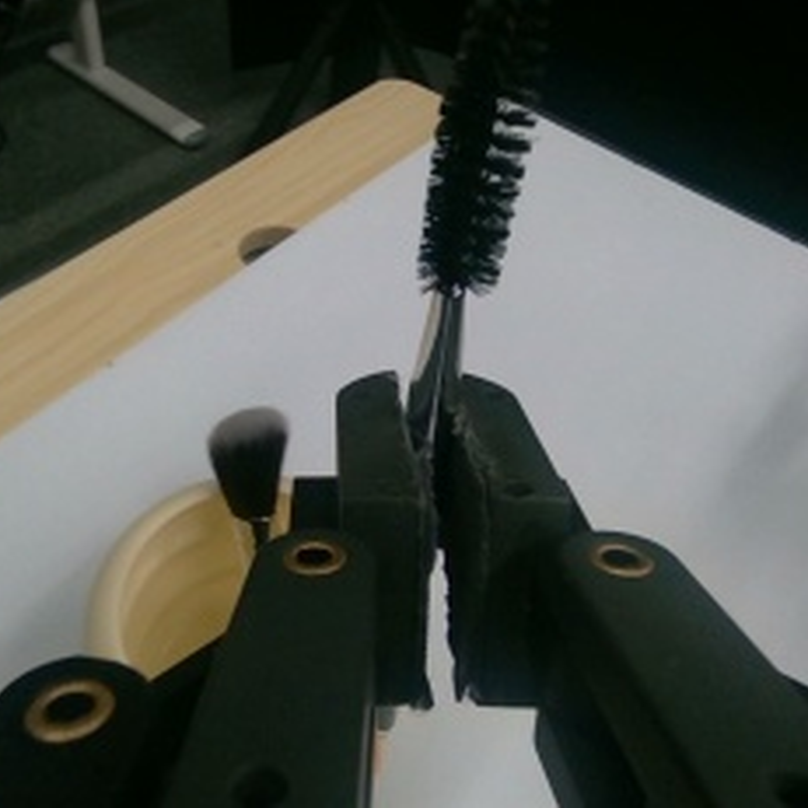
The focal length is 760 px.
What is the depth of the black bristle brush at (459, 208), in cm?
10.0
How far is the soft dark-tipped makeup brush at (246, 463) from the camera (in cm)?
23.9
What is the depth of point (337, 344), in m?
0.428
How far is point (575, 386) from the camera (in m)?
0.426
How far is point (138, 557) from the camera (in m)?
0.234
